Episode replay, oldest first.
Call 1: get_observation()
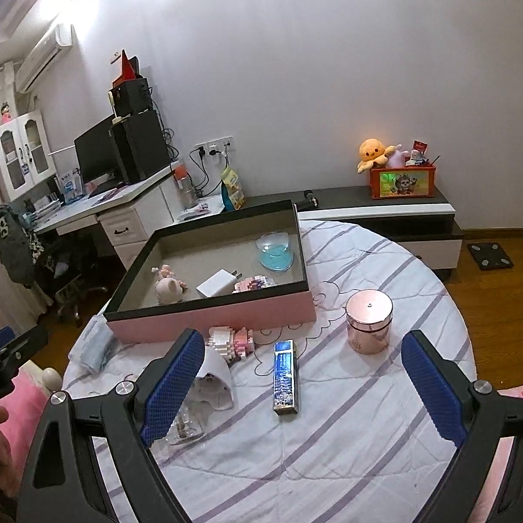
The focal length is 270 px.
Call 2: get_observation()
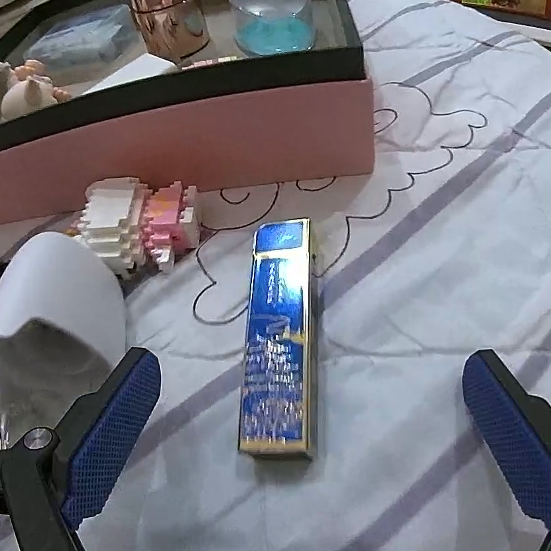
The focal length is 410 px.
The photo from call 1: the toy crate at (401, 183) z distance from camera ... 119 cm
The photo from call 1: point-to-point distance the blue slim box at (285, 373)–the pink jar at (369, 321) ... 9 cm
